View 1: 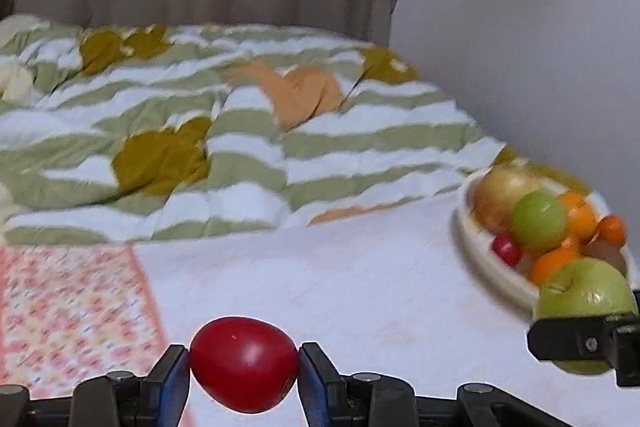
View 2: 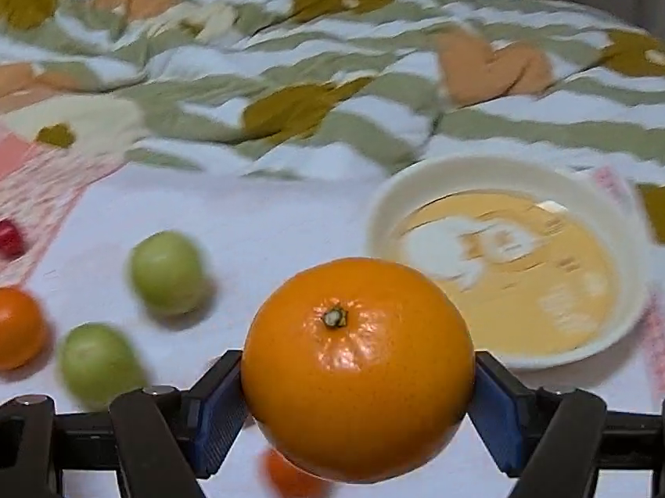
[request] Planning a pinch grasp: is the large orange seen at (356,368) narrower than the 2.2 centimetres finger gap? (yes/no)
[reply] No.
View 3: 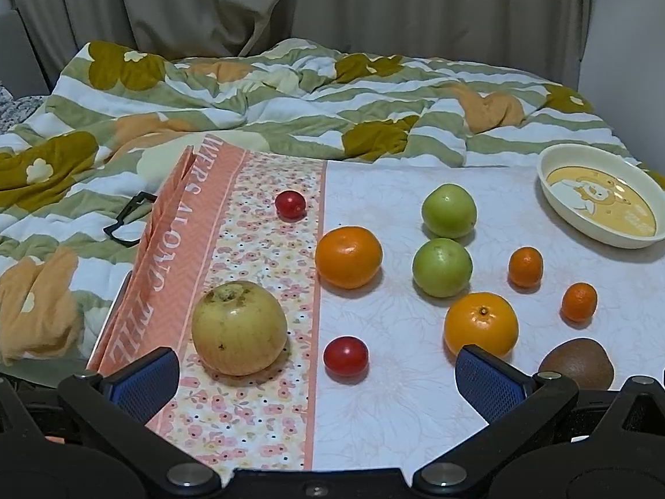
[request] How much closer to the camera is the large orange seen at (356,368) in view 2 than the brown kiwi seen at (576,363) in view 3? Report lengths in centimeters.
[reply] 16.0 centimetres.
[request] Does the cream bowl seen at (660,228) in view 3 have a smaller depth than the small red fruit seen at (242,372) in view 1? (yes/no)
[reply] No.
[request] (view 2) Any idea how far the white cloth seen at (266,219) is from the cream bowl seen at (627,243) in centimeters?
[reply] 26.9 centimetres.
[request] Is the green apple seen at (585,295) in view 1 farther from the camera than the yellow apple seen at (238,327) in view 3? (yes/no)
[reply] No.
